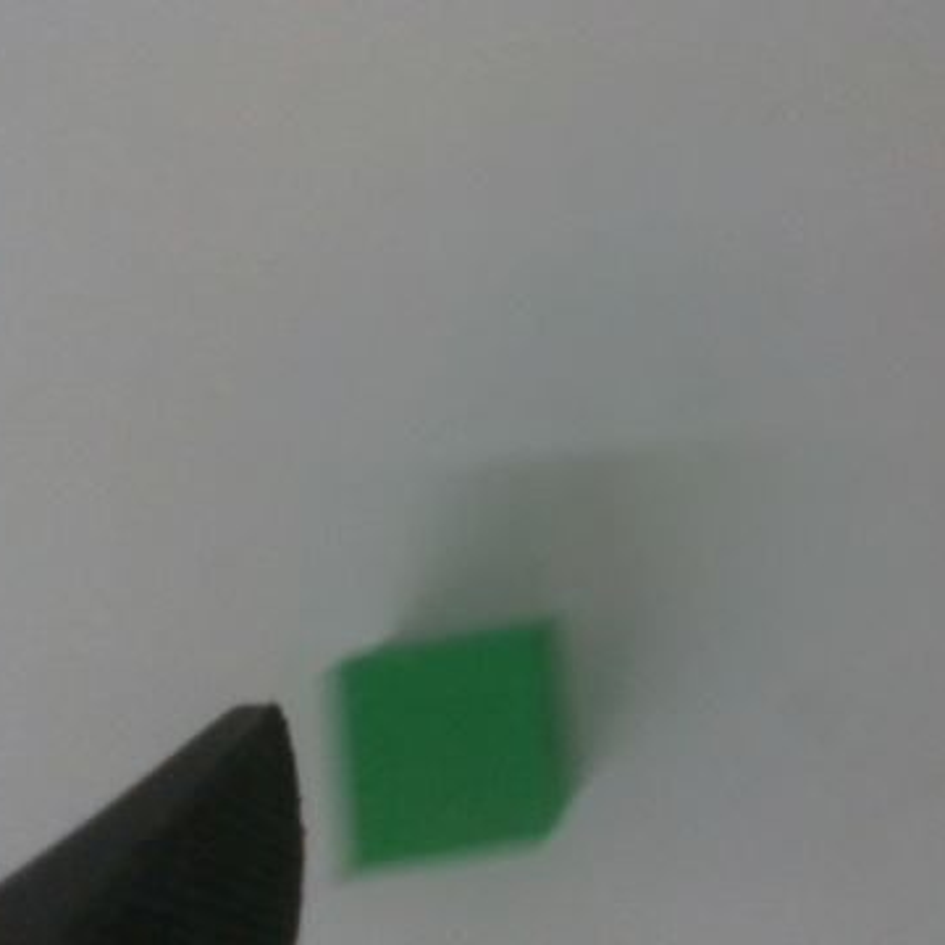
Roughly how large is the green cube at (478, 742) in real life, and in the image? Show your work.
Physical span ≈ 5.1 cm
Opposite edges: (351, 753), (563, 735)
Apparent span = √((563 - 351)² + (753 - 735)²) = 213 px
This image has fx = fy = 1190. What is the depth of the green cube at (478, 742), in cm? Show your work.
Depth = focal length · physical span / apparent span = 1190 · 5.1 / 213 = 28.5 cm
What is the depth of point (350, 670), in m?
0.287
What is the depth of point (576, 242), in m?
0.344
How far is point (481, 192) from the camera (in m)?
0.347
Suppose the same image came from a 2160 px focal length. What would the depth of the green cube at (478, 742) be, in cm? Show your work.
Depth = focal length · physical span / apparent span = 2160 · 5.1 / 213 = 51.7 cm
